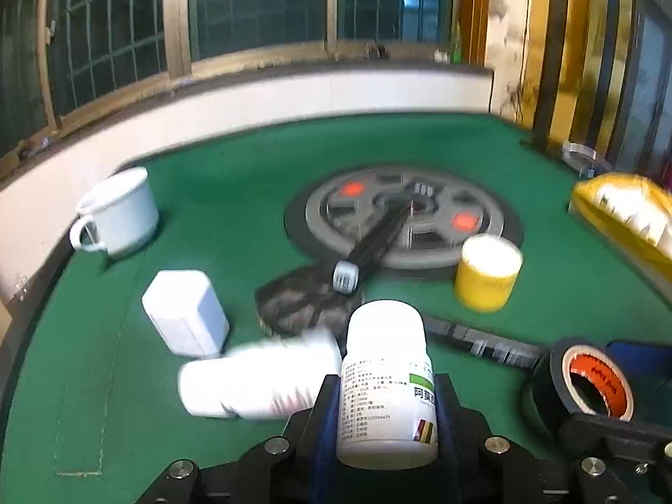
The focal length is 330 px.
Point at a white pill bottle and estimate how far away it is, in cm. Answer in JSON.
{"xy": [386, 380], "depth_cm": 10.0}
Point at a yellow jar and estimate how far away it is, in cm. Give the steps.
Location: (487, 279)
Edge pixels: (457, 264), (515, 282)
Size in the image = √((515 − 457)² + (282 − 264)²) = 61 px
Real size ≈ 3.8 cm
Distance from the camera = focal length × real size / size in the image = 330 × 3.8 / 61 = 20.6 cm
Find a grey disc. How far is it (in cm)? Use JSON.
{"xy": [425, 256], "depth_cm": 24.4}
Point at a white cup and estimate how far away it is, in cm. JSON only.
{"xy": [118, 218], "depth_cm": 21.2}
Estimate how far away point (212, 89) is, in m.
0.890
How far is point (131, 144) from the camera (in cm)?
85.0
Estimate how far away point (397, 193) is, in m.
0.322
